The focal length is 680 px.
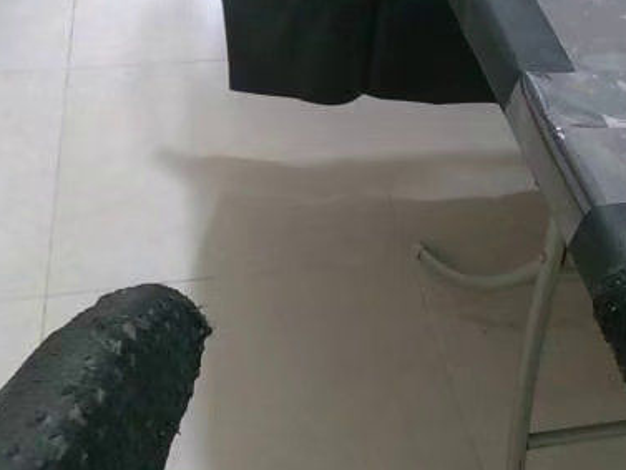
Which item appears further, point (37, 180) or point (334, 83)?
point (37, 180)

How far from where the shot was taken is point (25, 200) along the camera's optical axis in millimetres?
1030

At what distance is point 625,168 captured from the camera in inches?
7.90

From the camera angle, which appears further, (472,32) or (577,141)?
(472,32)

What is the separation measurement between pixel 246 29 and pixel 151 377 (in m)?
0.847

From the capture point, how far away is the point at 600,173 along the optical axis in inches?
7.84

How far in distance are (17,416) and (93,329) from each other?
1.6cm

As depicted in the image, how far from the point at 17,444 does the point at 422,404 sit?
843 mm

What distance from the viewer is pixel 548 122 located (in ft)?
0.707

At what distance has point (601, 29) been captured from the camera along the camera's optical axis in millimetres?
246

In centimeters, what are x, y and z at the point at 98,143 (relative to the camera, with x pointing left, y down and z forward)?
(34.7, -14.9, 112.2)

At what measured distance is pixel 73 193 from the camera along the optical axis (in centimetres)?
104.6

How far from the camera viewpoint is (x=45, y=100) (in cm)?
117.8

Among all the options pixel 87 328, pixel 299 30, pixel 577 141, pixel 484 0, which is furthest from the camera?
pixel 299 30

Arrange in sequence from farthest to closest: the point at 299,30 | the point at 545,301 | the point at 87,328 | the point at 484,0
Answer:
the point at 299,30 → the point at 545,301 → the point at 484,0 → the point at 87,328

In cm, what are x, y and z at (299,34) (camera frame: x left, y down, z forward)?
(1.6, -25.3, 85.4)

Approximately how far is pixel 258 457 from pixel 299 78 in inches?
19.21

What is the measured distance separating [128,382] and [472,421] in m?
0.838

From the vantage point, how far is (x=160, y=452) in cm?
8.7

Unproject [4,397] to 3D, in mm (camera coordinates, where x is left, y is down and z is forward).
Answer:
(30, 16, 69)

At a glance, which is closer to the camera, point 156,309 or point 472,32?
point 156,309

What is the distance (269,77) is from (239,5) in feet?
0.337

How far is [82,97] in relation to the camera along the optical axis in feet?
3.915
